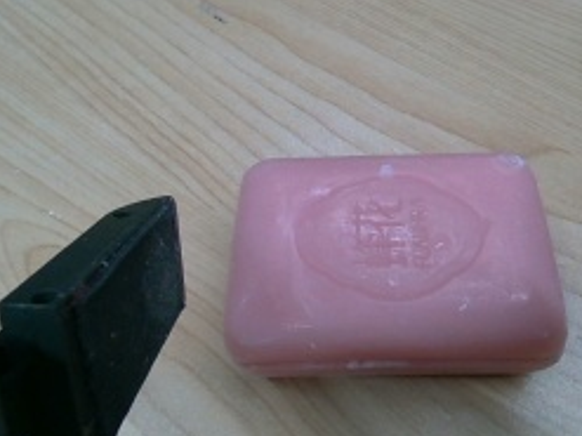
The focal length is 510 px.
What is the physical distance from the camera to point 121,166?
17.6 cm

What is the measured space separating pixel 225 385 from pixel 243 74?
111 millimetres

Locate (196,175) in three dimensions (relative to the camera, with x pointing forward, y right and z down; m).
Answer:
(0.170, -0.030, -0.014)

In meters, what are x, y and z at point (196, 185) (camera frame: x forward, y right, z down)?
(0.168, -0.030, -0.011)

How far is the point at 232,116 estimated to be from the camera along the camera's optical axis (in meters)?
0.181

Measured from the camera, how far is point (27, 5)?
0.747 ft

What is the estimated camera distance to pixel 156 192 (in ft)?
0.553

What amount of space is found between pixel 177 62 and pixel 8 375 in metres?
0.154

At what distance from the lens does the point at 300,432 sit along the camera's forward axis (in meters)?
0.126

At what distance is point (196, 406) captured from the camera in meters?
0.133

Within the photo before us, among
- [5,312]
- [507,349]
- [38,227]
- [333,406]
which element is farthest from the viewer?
[38,227]

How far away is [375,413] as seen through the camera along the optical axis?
0.125m

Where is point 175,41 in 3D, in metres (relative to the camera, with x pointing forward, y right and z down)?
(0.205, -0.045, -0.070)

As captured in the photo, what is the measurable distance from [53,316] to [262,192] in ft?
0.230

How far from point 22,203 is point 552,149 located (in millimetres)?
172

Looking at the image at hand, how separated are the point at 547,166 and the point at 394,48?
7.2cm

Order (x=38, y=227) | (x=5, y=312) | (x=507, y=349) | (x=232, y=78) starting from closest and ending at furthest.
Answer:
1. (x=5, y=312)
2. (x=507, y=349)
3. (x=38, y=227)
4. (x=232, y=78)

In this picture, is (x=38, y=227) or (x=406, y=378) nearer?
(x=406, y=378)

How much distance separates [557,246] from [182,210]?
0.370ft

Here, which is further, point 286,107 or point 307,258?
point 286,107

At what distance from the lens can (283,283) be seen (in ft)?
0.381

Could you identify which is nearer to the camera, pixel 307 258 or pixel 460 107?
pixel 307 258

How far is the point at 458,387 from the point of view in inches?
4.92
